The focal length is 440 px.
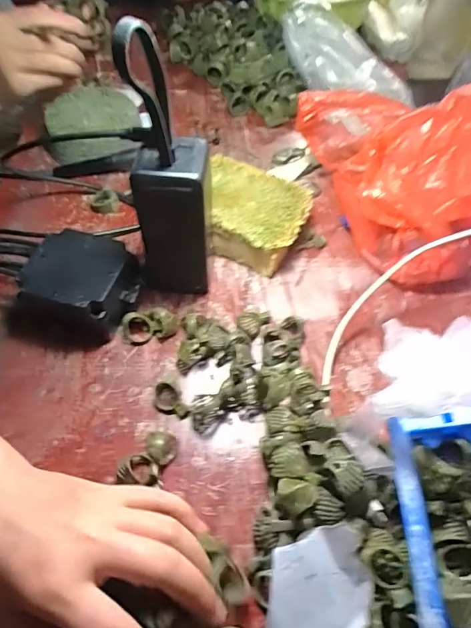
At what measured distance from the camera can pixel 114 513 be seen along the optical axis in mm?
252

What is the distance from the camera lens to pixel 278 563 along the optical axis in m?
0.243

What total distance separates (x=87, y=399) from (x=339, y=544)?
0.213 metres

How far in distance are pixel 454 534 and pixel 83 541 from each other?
0.200 metres

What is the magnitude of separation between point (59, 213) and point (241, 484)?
339mm

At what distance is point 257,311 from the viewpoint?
0.397 meters

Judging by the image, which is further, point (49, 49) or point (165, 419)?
point (49, 49)

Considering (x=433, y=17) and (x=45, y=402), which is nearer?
(x=45, y=402)

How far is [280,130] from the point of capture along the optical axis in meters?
0.571

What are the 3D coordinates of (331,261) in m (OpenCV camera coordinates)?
(0.097, -0.053, 0.440)

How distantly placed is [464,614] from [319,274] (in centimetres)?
28.9

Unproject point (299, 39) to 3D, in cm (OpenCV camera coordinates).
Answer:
(8.8, -37.6, 59.8)

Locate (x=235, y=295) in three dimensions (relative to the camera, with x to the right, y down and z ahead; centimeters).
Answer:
(0.0, -1.7, 41.0)

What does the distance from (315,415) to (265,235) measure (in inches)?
6.88

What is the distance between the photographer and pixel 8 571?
22.0 cm

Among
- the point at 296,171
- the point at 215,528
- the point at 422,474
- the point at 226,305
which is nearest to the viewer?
the point at 422,474

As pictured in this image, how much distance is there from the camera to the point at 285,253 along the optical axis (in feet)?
1.441

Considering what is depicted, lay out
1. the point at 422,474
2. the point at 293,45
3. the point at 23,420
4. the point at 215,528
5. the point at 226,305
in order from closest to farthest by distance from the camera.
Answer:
the point at 422,474, the point at 215,528, the point at 23,420, the point at 226,305, the point at 293,45

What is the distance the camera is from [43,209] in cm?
47.3

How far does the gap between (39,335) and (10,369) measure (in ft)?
0.121

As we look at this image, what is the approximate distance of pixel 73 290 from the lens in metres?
0.345

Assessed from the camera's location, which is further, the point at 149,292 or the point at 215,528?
the point at 149,292

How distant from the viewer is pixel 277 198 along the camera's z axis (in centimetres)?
42.3
